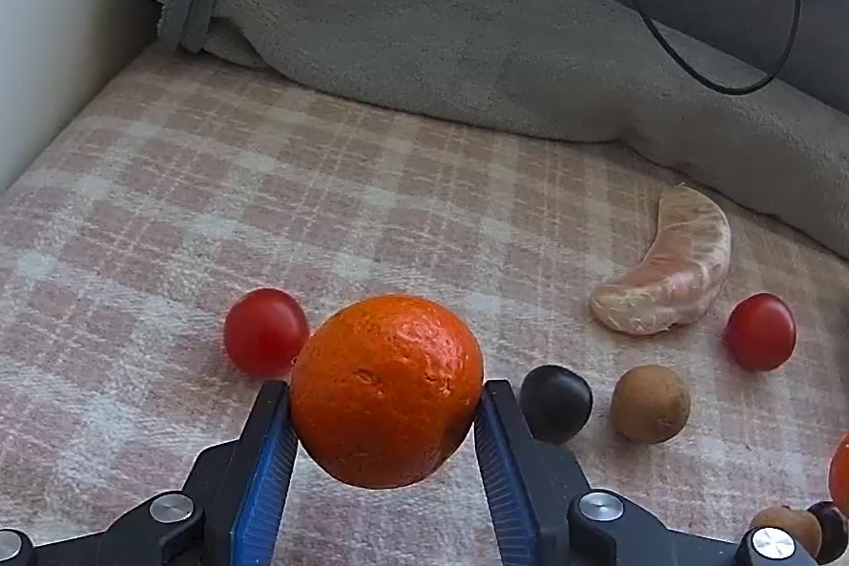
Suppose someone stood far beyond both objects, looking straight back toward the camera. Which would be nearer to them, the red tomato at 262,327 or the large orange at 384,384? the red tomato
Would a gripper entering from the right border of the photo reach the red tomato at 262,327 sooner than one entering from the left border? no
